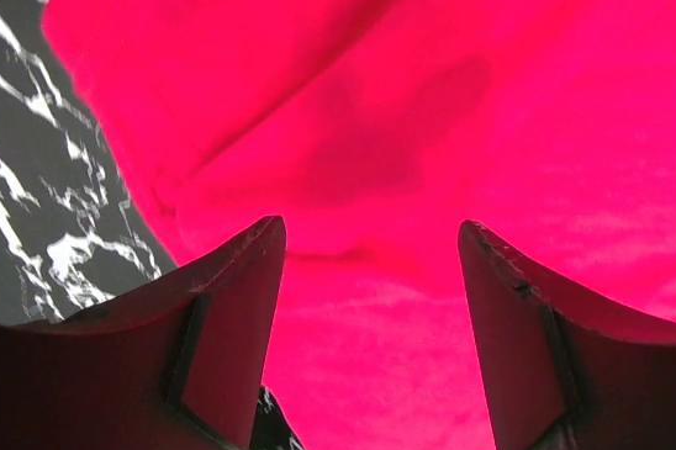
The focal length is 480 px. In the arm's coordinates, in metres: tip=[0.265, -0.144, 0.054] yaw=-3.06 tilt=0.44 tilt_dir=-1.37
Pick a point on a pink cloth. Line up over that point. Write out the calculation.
Pink cloth: pixel (378, 59)
Where the gripper would land: (379, 177)
Gap right in the image ~ -0.001 m
Gap up in the image ~ 0.046 m
Image right, in the arm's axes = (cos(yaw), sin(yaw)) = (cos(-3.06), sin(-3.06)) = (-0.997, -0.082)
Image up, in the arm's axes = (-sin(yaw), cos(yaw)) = (0.082, -0.997)
Move = gap right * image right + gap up * image up = -0.001 * (-0.997, -0.082) + 0.046 * (0.082, -0.997) = (0.005, -0.046) m
New position = tip + move = (0.265, -0.144) + (0.005, -0.046) = (0.270, -0.190) m
Length of the move = sqrt(0.005**2 + (-0.046)**2) = 0.046 m
Lined up before the move (within 0.02 m)? 0.046 >= 0.02, so no
